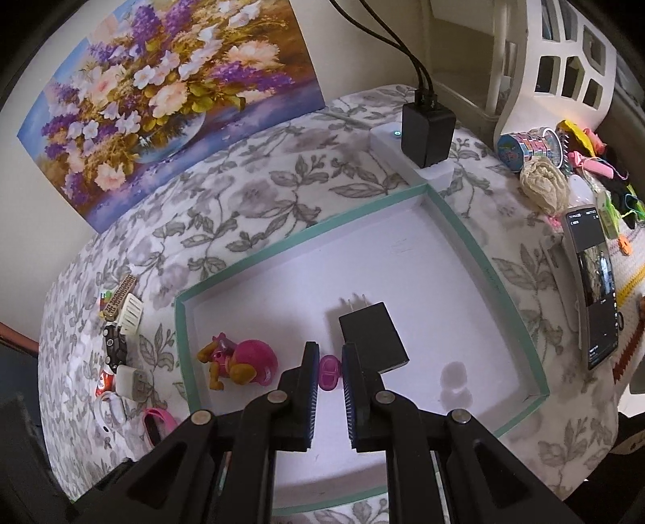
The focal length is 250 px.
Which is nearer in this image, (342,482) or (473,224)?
(342,482)

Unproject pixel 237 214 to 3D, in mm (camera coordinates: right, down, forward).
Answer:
(-114, -88, 292)

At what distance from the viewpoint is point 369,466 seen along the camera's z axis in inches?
6.30

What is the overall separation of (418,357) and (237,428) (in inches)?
6.28

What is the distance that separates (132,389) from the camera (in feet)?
0.67

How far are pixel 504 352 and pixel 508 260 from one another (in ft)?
0.31

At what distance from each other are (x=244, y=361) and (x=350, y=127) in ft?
1.12

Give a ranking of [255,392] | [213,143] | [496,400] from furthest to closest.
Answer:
[213,143] > [255,392] > [496,400]

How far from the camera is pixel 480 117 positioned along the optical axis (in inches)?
11.36

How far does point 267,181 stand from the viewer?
30.3 centimetres

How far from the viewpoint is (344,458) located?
166 mm

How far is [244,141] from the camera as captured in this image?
1.198 feet

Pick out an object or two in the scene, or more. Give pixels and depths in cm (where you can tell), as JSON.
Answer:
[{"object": "phone", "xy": [597, 282]}, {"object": "white basket", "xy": [564, 61]}, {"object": "black plug charger", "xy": [373, 339], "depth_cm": 17.5}, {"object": "black adapter", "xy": [427, 133], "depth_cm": 18.2}, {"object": "box", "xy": [460, 229], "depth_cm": 19.9}]

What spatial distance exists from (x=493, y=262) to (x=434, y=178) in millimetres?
105

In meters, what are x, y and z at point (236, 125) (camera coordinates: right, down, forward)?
(-0.157, -0.274, 0.345)

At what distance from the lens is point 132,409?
22.0cm

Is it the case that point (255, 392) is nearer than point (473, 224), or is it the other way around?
point (255, 392)

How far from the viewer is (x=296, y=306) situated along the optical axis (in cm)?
22.6
